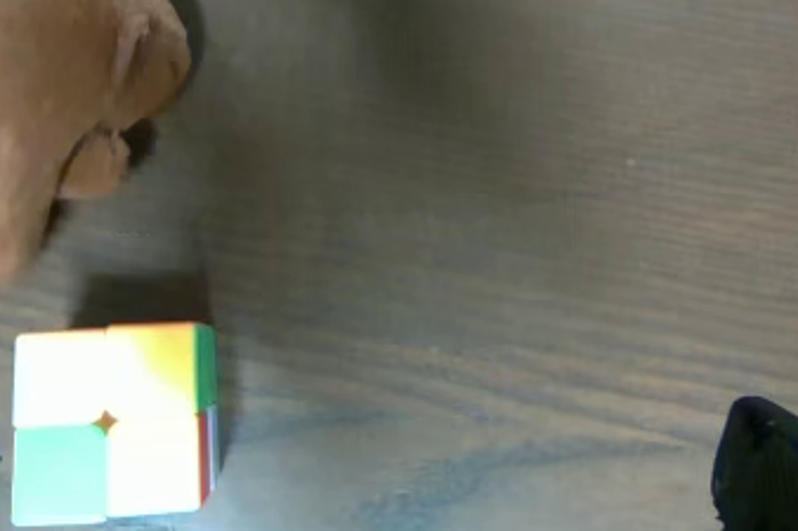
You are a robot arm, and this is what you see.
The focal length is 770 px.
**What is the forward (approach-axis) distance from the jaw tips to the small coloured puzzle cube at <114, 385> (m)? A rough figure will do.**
Estimated 0.09 m.

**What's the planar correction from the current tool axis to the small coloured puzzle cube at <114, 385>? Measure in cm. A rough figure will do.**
Move 6 cm left and 7 cm down.

